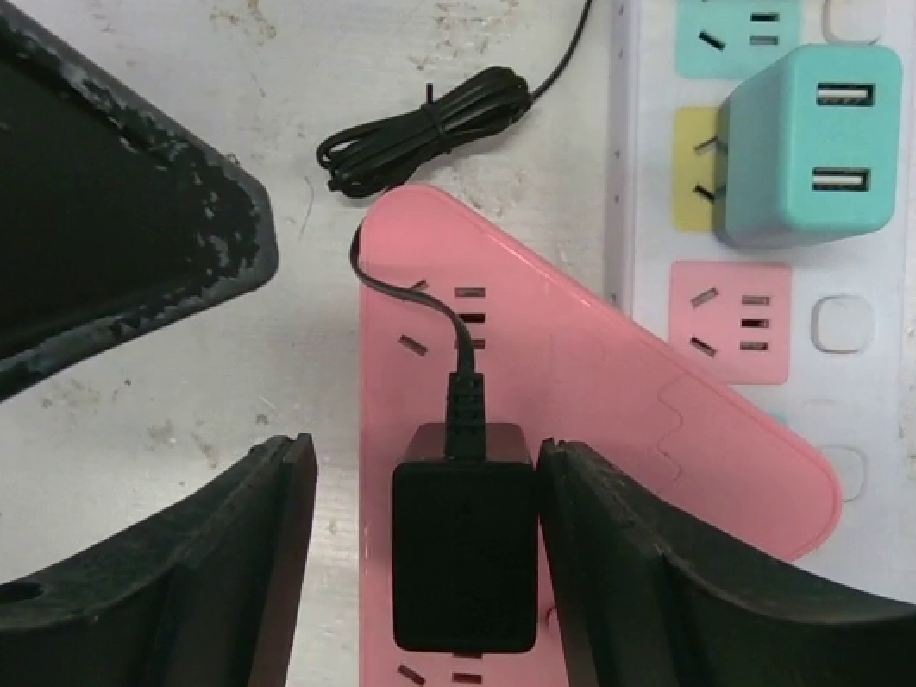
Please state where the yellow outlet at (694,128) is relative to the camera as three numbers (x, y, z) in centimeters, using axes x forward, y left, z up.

20.4, -7.0, 6.3

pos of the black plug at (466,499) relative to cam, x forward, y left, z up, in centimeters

13.2, -0.5, -2.5

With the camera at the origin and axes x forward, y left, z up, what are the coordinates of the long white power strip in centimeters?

20.6, -10.9, -1.0

